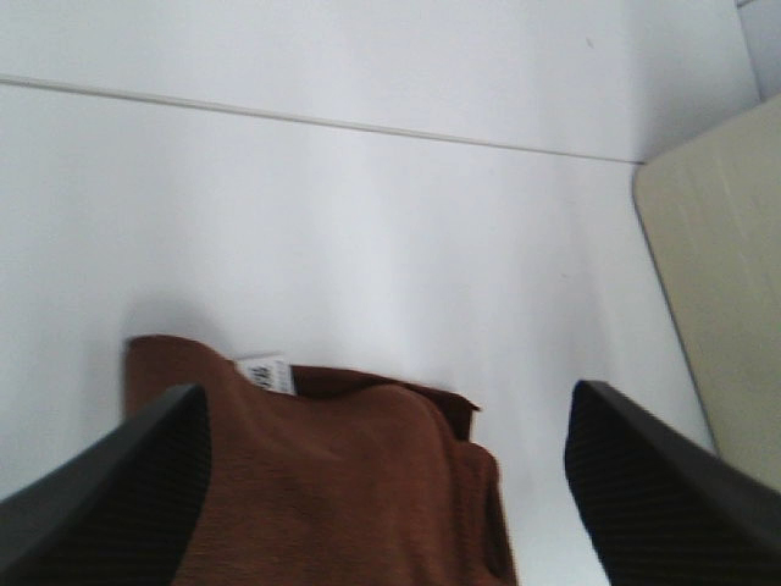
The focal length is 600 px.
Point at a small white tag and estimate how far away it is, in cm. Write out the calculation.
Position in the image: (266, 374)
Edge pixels: (247, 378), (291, 372)
Size in pixels = √((291 - 247)² + (378 - 372)²) = 44 px
Physical size ≈ 2.0 cm
Depth = focal length · physical size / size in pixels = 600 · 2.0 / 44 = 27.3 cm
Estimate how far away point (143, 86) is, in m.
0.265
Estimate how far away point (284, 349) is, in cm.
27.8
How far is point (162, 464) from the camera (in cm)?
9.7
